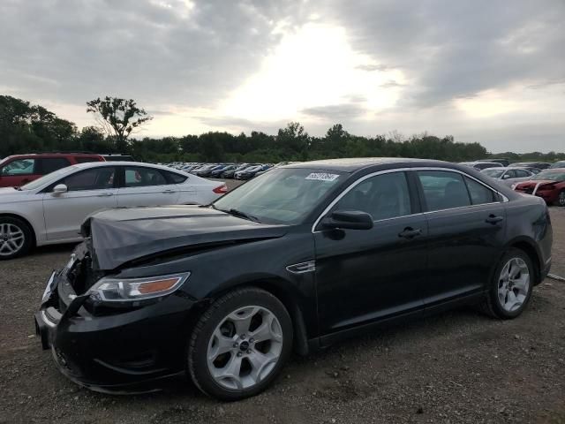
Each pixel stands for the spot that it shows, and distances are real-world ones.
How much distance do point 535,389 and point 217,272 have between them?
2.35 metres

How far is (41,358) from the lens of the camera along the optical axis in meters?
3.44

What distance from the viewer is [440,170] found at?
4.14 m

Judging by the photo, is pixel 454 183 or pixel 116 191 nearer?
pixel 454 183

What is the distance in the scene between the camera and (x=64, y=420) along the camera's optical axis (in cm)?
264

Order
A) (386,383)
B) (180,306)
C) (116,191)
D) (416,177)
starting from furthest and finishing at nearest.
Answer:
(116,191) → (416,177) → (386,383) → (180,306)

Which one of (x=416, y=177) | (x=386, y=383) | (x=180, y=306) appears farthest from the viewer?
(x=416, y=177)

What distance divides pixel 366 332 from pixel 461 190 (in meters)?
1.72

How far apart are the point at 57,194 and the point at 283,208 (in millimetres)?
4744

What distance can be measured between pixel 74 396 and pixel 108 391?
1.51 ft

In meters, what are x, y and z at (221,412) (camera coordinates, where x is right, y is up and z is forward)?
(-0.38, -1.23, 2.73)

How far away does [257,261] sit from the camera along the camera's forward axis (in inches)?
114

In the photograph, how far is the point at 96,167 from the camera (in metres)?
7.31

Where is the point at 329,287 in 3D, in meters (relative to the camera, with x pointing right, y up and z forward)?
(0.34, -0.54, 3.18)

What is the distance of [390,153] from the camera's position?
245 feet

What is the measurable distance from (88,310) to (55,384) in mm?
847

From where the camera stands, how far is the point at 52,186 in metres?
6.89

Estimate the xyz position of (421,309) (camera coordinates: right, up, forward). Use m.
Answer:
(1.16, -0.81, 3.72)

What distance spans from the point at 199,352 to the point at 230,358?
0.27 metres

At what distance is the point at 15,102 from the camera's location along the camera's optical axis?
3002 inches

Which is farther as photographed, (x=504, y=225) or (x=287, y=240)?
(x=504, y=225)

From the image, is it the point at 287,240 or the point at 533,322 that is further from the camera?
the point at 533,322

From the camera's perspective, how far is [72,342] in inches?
101
